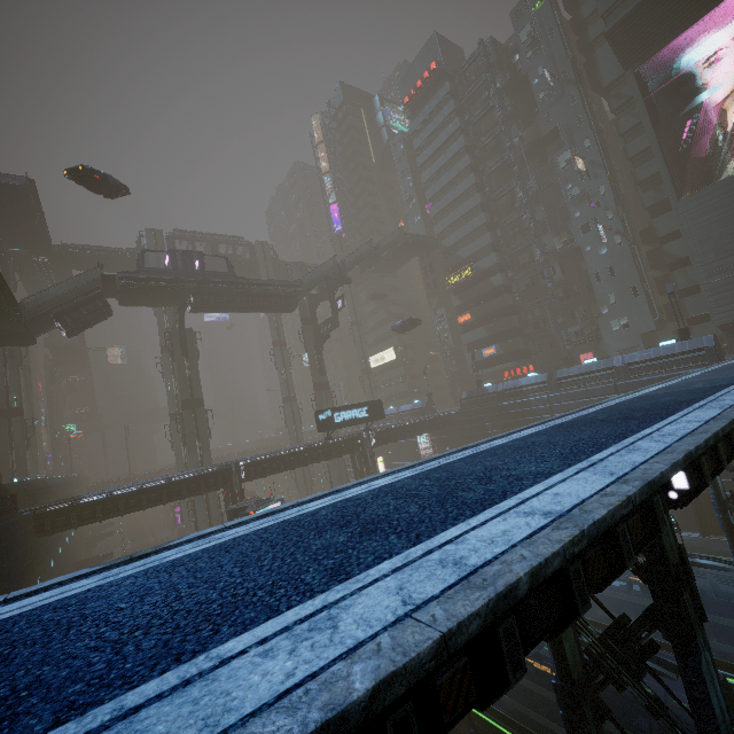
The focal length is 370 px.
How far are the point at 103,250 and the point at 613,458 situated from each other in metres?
60.2

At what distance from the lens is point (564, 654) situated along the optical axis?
8312mm

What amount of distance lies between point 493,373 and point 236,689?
2233 inches

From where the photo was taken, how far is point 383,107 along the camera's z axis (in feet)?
246

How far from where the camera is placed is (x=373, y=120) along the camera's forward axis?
252ft

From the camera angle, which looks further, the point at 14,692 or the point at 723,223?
the point at 723,223

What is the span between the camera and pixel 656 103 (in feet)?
161

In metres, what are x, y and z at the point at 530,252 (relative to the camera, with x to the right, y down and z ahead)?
(21.81, -15.23, 48.97)

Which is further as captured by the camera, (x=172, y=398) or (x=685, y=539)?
(x=172, y=398)

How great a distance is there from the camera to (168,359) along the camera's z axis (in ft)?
159

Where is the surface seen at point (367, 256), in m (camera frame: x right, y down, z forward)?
(0.08, -16.06, 53.25)

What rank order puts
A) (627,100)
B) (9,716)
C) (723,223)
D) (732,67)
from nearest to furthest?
(9,716) → (723,223) → (627,100) → (732,67)

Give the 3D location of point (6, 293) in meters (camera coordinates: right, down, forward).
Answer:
(-25.17, -5.16, 25.61)

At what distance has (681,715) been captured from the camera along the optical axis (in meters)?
10.5

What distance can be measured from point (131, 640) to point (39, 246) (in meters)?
56.4

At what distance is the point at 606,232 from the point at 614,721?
45.9 metres

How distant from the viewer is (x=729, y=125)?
45.0 meters

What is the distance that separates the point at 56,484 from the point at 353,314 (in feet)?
154

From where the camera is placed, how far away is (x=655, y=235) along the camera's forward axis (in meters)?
39.1

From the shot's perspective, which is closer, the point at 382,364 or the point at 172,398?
the point at 172,398

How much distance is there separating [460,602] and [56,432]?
311 ft

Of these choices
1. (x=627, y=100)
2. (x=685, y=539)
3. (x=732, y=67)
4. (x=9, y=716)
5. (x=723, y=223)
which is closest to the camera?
(x=9, y=716)

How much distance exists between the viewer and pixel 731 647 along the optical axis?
43.4 feet
